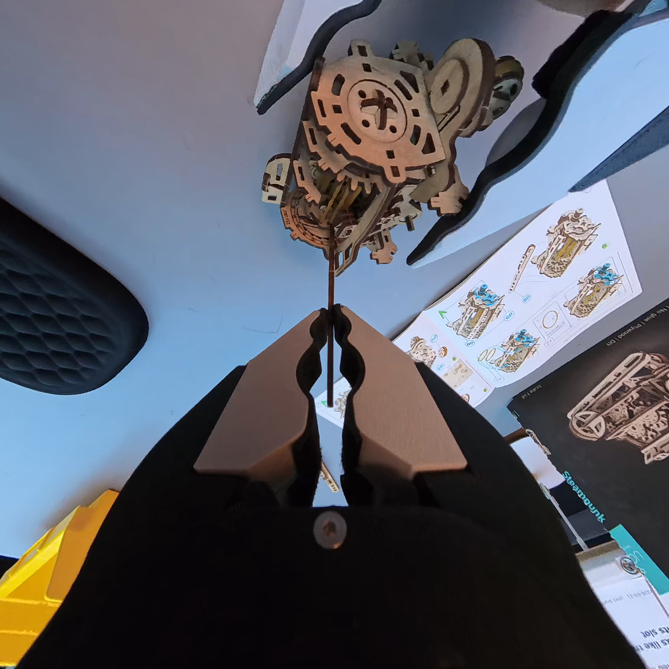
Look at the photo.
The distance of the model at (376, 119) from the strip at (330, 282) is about 7.4 centimetres.
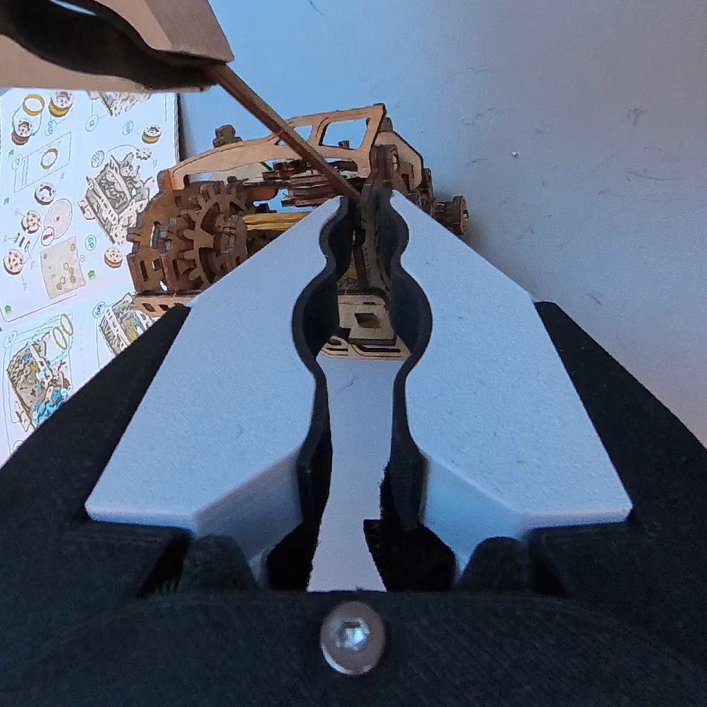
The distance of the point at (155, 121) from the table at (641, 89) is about 22.0 centimetres.
